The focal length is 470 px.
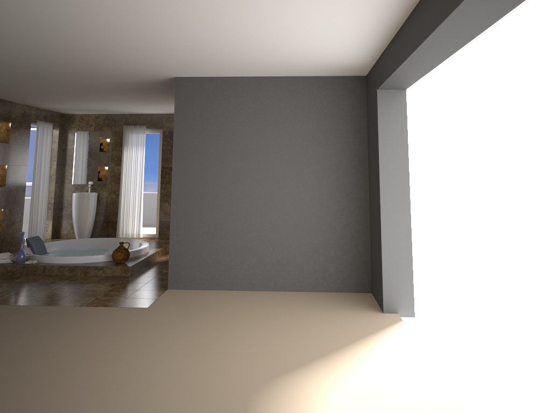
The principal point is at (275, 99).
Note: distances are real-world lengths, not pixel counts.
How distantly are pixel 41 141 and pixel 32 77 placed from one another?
3.38 metres

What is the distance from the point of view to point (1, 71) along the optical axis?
5440 millimetres

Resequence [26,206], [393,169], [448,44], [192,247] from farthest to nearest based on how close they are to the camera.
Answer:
[26,206]
[192,247]
[393,169]
[448,44]

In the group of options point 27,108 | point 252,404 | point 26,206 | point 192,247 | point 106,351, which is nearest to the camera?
point 252,404

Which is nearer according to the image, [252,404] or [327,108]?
[252,404]

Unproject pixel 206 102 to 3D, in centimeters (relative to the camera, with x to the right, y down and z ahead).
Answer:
(-84, 3, 567)

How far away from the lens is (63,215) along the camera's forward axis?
9.36 metres

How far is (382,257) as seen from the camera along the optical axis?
459 cm

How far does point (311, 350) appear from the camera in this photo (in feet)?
11.7

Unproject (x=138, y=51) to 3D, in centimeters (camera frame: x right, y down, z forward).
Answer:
(-133, -46, 452)

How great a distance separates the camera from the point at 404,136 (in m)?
4.75

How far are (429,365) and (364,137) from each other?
2631 millimetres

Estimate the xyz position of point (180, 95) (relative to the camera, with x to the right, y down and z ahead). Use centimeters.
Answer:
(-116, -4, 569)

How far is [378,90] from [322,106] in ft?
3.05

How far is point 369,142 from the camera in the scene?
537 cm

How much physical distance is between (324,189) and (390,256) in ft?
3.75

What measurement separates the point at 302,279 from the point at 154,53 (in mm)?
3006

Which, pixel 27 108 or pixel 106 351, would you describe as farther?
pixel 27 108

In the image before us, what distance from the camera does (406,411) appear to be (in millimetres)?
2677

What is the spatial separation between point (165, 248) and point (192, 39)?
4.75 m

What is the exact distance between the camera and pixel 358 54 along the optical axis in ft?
15.0

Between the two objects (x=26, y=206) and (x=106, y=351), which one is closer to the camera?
(x=106, y=351)

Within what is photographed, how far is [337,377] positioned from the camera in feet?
10.2
